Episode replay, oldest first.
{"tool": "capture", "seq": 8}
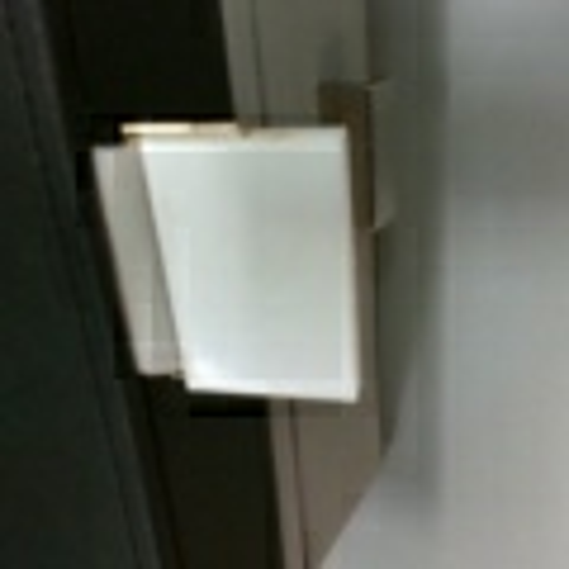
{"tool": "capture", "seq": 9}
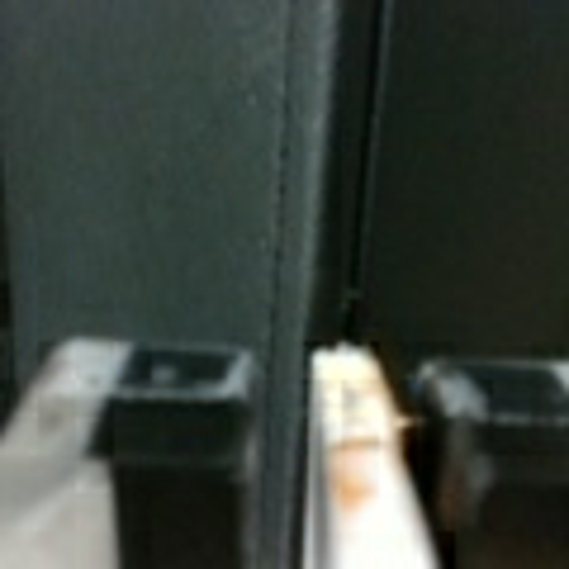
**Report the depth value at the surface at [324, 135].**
The camera is 6.8 centimeters from the surface at [324, 135].

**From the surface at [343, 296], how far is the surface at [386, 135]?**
About 1.7 centimeters.

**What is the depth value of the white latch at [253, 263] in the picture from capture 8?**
Somewhere near 11.2 centimeters.

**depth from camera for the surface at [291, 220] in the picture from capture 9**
7.3 centimeters.

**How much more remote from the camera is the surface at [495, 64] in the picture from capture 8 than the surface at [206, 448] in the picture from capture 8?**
That's about 2.7 centimeters.

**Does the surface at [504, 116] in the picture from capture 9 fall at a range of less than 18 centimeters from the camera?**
yes

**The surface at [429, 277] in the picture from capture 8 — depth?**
About 22.0 centimeters.

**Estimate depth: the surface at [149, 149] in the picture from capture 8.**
10.7 centimeters or so.

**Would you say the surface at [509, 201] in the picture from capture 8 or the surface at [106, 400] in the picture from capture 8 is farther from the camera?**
The surface at [509, 201] in the picture from capture 8 is further.

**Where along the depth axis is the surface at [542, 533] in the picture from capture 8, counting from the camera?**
Roughly 24.3 centimeters.

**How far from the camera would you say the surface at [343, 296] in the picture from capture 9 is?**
Roughly 7.4 centimeters.

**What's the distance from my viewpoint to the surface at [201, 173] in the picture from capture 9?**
About 8.8 centimeters.

